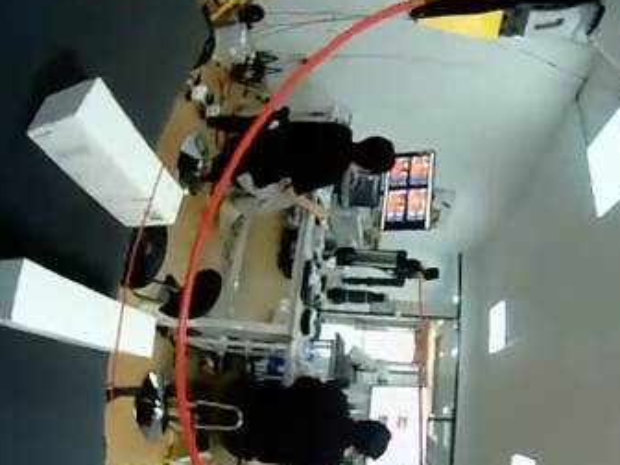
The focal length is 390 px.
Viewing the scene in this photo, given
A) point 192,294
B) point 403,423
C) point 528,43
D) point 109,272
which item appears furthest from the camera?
point 528,43

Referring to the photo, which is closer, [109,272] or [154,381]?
[109,272]

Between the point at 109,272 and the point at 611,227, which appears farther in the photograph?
the point at 611,227

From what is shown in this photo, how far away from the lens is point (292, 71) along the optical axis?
120.49 inches

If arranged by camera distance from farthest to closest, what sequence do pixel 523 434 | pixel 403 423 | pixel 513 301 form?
1. pixel 513 301
2. pixel 523 434
3. pixel 403 423

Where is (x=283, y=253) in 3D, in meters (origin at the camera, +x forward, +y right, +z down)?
(4.378, -0.301, 0.229)

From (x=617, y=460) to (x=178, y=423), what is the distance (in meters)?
2.534

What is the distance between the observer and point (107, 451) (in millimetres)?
1409

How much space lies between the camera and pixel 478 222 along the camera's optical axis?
5.073 metres

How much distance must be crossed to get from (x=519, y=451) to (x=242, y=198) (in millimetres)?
3383

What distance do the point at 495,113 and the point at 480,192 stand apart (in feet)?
4.791

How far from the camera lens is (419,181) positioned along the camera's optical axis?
2.643 meters

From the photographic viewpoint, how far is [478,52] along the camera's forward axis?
8.298 feet

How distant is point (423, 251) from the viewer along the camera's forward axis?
6370mm

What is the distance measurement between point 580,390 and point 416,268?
7.618 ft

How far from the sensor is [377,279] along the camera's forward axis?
174.53 inches

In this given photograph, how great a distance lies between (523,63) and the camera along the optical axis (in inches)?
97.85

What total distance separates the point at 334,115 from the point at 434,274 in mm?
2456

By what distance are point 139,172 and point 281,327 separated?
1.619 metres

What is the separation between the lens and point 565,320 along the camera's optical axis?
2.506 meters

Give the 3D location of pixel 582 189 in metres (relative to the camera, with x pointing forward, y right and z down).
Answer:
(2.450, 2.026, -0.428)

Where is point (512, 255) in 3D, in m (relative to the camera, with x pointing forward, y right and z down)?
(4.070, 2.318, 0.216)
